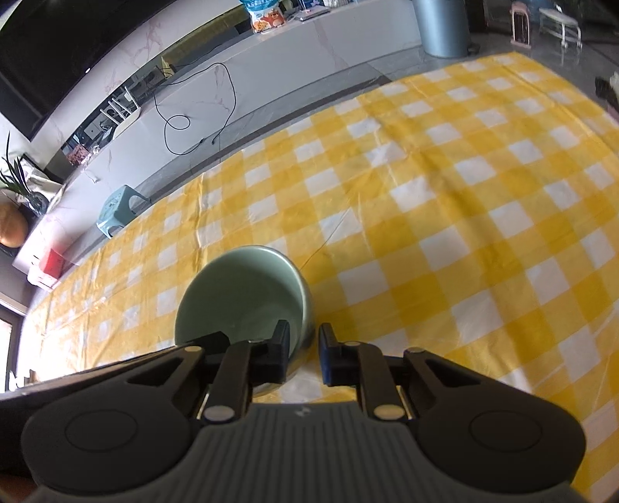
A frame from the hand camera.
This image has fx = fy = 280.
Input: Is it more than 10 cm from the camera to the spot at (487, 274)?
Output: Yes
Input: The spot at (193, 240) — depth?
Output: 29.0 cm
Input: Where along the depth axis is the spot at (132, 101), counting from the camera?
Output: 110.9 cm
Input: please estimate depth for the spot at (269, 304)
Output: 17.7 cm
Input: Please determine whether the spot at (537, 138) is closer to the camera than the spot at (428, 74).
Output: Yes
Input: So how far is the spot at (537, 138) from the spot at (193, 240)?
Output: 36.5 cm
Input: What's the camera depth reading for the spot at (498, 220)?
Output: 17.8 cm
